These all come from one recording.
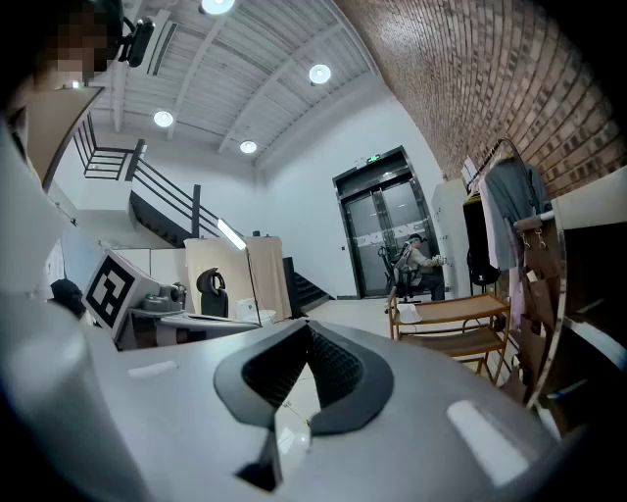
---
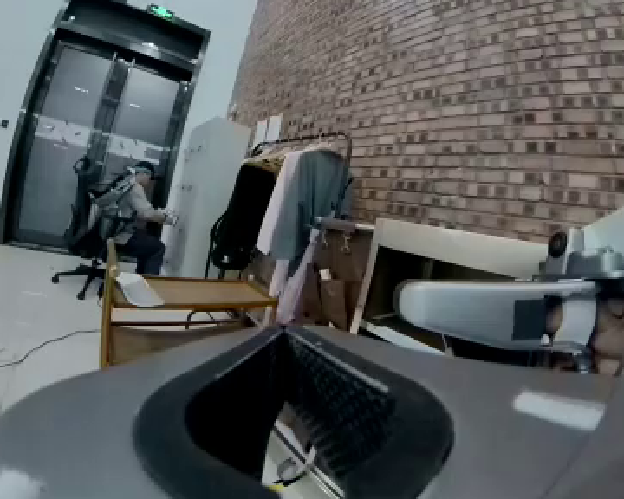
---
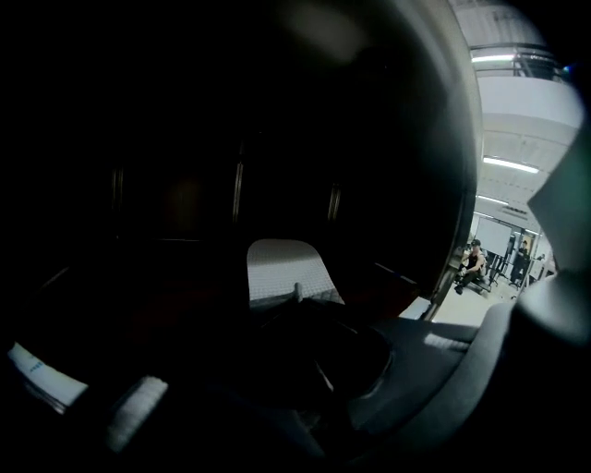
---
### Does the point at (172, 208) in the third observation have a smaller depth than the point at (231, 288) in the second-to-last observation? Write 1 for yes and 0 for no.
1

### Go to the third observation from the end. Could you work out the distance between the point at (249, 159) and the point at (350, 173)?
approx. 419 centimeters

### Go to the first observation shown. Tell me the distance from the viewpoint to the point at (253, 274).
approx. 270 centimeters

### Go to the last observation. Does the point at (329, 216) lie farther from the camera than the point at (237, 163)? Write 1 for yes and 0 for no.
1

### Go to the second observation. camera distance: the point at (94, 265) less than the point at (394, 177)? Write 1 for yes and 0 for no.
0

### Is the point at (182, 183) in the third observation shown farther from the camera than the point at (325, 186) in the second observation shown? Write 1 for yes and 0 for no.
0

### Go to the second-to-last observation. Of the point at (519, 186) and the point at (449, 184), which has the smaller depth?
the point at (519, 186)

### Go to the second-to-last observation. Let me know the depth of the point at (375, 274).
approx. 78 centimeters

